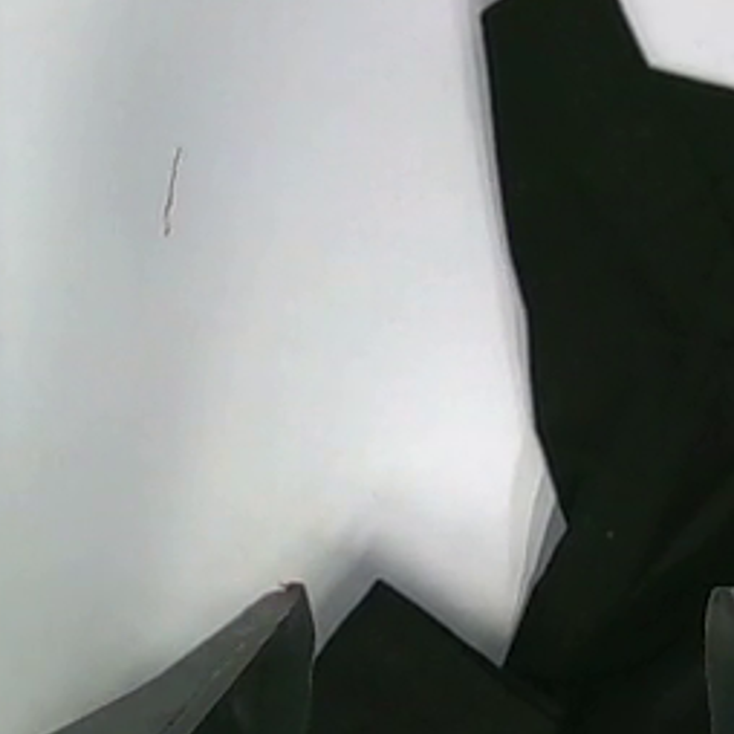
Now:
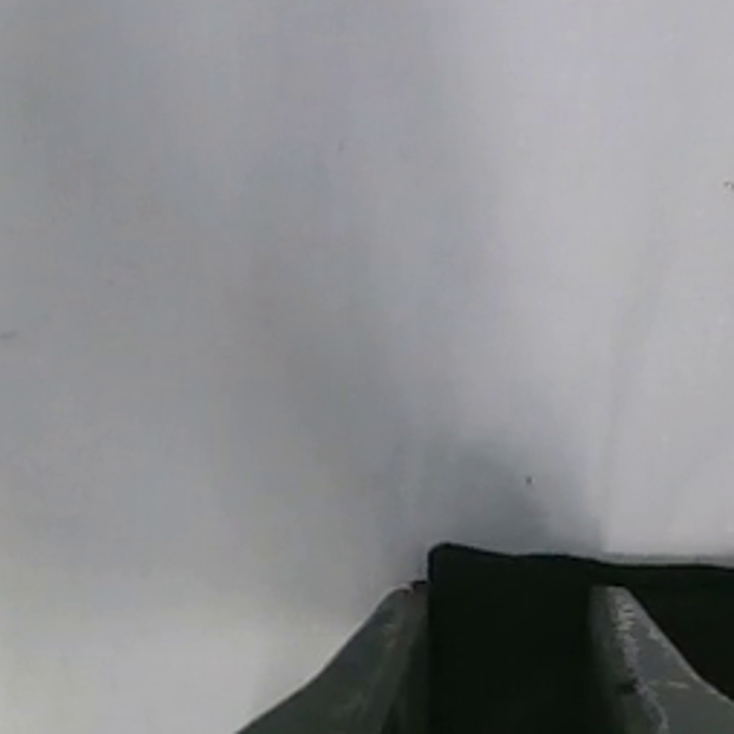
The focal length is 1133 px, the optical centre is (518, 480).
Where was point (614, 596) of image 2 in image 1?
on the gripper
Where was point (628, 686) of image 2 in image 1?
on the gripper
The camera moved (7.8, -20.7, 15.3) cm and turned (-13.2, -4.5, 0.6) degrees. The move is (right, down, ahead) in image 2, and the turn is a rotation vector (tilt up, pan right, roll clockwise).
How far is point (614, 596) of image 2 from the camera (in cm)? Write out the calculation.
In image 1: it moves with the camera, so can't triangulate
Depth by eye ≈ 14.1 cm
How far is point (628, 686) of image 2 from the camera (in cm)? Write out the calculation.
In image 1: it moves with the camera, so can't triangulate
Depth by eye ≈ 10.8 cm
